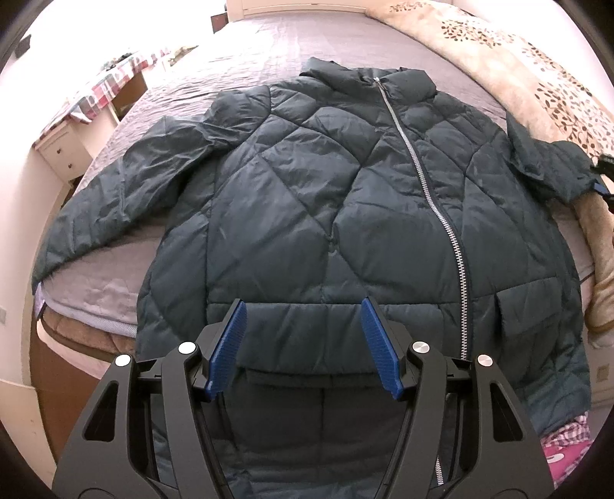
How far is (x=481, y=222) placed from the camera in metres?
0.192

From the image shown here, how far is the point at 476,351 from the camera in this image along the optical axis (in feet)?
0.498

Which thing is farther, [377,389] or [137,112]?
[137,112]

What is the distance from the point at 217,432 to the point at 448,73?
0.942 m

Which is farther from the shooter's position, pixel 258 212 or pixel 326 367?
pixel 258 212

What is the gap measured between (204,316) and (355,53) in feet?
2.392

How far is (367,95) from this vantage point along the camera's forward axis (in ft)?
1.003

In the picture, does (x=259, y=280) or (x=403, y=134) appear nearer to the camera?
(x=259, y=280)

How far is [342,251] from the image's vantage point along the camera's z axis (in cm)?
17.6

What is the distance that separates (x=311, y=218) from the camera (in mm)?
189

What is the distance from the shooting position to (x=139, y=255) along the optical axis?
21.9 cm

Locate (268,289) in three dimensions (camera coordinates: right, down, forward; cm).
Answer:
(-2.5, 3.0, 16.2)

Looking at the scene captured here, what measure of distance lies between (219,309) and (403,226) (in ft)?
0.528

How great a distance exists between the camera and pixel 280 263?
17.0 centimetres

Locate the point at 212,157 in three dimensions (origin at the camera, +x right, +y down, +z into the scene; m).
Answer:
(-0.101, -0.098, 0.232)

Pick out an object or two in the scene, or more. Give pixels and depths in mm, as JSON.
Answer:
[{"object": "bed", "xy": [292, 46], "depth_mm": 523}, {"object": "jacket", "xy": [345, 215], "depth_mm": 191}]

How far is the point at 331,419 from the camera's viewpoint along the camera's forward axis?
14.3 cm

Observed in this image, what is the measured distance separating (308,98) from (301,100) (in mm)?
16
